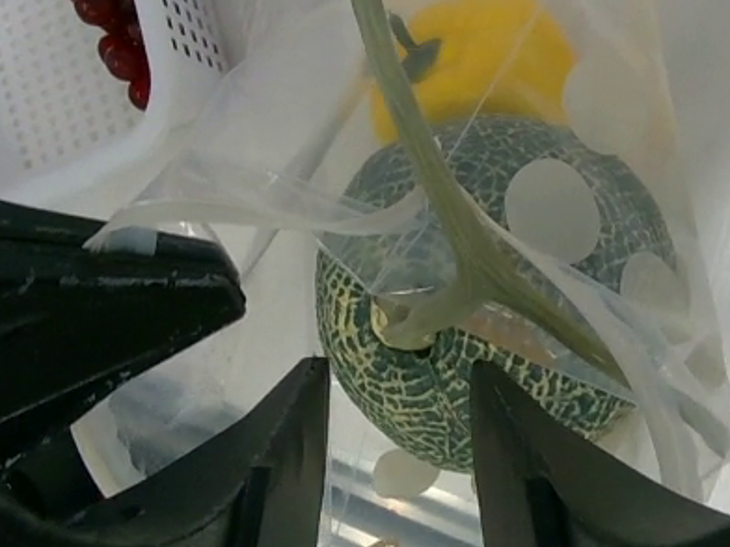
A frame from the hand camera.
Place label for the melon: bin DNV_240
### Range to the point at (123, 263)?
about 5.3 in

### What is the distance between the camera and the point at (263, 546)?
about 3.2 in

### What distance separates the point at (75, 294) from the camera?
about 5.1 in

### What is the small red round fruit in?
It is in the white perforated basket.

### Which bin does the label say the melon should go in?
Bin DNV_240

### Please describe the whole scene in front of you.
Clear plastic with round holes lies over a dark green melon with a pale net pattern and a long green stem. Something bright yellow with a green stem sits beside the melon, and a white perforated basket holding red round fruit is in the top left corner. Black gripper parts reach in from the left and bottom edges.

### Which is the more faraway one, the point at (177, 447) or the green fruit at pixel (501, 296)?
the point at (177, 447)

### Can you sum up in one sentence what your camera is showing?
A green netted melon with a thick stem is seen through clear plastic with holes, with a yellow item and a white basket of red fruit nearby and black gripper parts in front.

